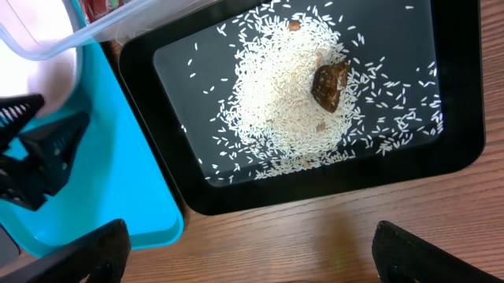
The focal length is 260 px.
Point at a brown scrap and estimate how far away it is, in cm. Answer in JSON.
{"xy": [331, 75], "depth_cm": 21.1}
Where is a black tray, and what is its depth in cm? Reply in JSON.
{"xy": [435, 158], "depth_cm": 23.4}
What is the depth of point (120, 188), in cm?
33.5
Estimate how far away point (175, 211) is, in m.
0.334
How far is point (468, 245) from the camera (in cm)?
27.5
